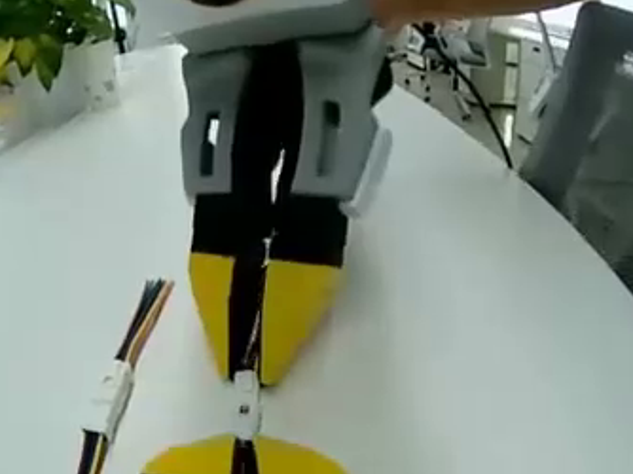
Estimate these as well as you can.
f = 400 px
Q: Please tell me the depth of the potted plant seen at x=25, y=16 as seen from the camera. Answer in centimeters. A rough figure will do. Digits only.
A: 41
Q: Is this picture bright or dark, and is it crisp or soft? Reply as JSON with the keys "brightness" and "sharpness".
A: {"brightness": "bright", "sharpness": "soft"}
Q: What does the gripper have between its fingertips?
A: A cable with a small white connector
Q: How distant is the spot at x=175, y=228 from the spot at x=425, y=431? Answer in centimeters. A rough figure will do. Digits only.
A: 19
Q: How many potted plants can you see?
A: There is one potted plant, in the upper left corner.
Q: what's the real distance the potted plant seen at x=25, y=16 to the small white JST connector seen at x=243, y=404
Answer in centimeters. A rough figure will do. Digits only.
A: 62
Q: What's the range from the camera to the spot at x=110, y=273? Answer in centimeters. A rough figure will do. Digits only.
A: 21
